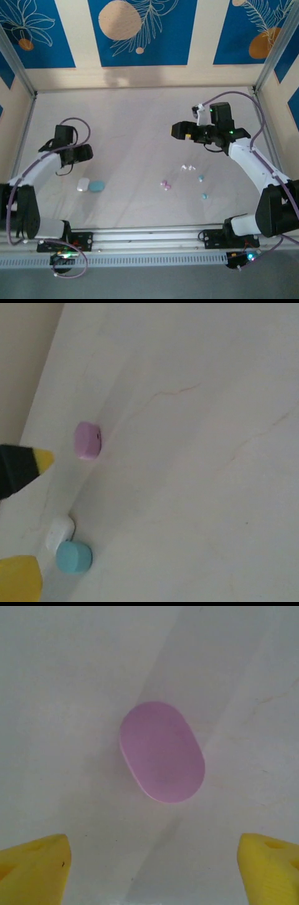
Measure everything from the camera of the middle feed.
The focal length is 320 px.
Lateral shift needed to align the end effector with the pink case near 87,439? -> left 145 mm
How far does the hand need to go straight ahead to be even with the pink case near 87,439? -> roughly 356 mm
